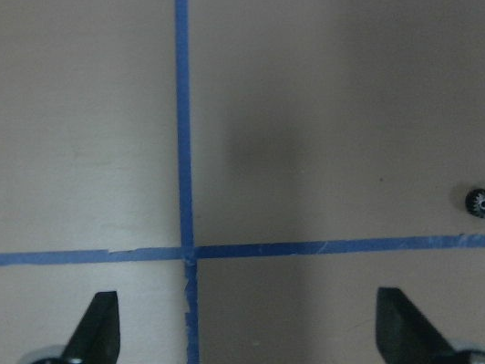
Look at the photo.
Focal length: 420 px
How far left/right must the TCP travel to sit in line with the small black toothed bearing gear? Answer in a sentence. That's 184 mm to the right.
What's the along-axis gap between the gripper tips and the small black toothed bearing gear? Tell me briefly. 152 mm from the fingertips.
